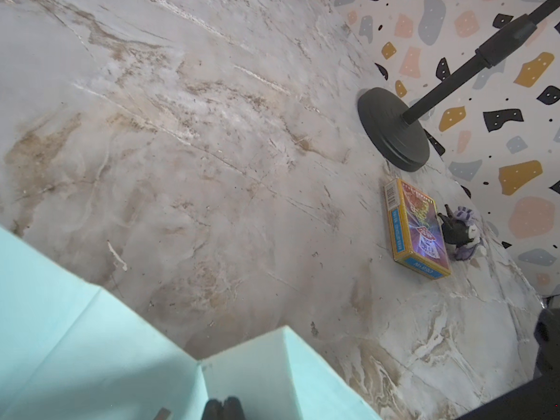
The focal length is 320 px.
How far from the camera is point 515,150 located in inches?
21.83

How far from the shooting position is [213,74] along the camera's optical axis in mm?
295

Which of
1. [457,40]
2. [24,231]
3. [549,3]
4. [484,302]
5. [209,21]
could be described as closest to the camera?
[24,231]

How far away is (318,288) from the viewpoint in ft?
0.845

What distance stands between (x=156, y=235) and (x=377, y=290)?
202 mm

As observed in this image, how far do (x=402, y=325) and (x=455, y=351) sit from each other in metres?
0.073

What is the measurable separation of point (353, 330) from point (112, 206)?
0.198m

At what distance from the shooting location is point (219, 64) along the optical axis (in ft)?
1.006

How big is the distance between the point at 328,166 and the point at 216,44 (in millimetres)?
156

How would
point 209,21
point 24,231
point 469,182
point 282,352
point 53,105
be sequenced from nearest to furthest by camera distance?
point 282,352, point 24,231, point 53,105, point 209,21, point 469,182

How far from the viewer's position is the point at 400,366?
0.276 meters

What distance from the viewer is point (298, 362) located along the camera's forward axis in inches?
3.83

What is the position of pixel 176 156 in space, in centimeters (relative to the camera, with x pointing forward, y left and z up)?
(22.7, 7.7, 3.6)

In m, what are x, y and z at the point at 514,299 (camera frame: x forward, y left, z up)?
(0.465, -0.289, -0.108)

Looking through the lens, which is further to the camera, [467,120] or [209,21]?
[467,120]

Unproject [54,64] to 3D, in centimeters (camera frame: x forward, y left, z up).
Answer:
(19.8, 15.1, 9.0)

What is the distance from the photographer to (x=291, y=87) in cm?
36.6

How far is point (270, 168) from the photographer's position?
0.938 ft

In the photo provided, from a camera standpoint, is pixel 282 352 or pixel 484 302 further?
pixel 484 302

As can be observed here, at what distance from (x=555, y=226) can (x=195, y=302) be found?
0.575 meters

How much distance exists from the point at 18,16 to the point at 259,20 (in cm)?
25.4

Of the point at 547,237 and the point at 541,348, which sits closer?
the point at 541,348

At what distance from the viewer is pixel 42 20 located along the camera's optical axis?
0.679 feet
